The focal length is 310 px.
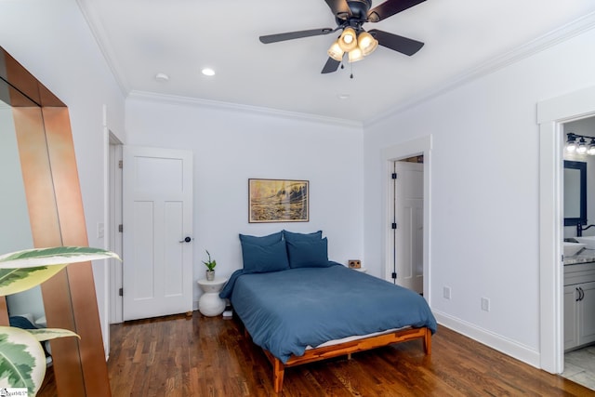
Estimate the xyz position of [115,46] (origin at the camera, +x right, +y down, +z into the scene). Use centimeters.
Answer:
(-150, -125, 258)

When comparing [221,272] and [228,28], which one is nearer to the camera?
[228,28]

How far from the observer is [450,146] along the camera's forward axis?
333 centimetres

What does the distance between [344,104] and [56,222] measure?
335cm

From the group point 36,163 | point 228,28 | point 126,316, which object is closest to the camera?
point 36,163

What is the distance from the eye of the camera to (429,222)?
3555 mm

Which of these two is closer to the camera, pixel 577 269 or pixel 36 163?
pixel 36 163

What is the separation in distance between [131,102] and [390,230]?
11.9 ft

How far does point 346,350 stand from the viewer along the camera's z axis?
2434 millimetres

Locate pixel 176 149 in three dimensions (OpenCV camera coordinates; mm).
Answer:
(-1467, -596, 3777)

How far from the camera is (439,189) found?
11.3 feet

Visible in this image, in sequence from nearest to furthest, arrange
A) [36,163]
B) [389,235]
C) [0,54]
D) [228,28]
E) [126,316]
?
[0,54] → [36,163] → [228,28] → [126,316] → [389,235]

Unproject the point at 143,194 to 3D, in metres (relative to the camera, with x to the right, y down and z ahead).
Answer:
(-1.75, -0.04, 3.56)

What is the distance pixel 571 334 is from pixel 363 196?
2.79 meters

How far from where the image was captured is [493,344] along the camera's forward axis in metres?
2.85

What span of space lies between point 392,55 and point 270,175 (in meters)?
2.19

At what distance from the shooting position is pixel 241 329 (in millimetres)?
3301

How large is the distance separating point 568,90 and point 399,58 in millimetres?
1284

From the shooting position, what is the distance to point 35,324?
1.19 metres

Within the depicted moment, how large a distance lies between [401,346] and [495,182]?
1746 millimetres

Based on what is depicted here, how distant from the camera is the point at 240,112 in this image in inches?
162

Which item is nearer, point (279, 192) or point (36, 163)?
point (36, 163)

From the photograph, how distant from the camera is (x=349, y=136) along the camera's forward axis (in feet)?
15.8
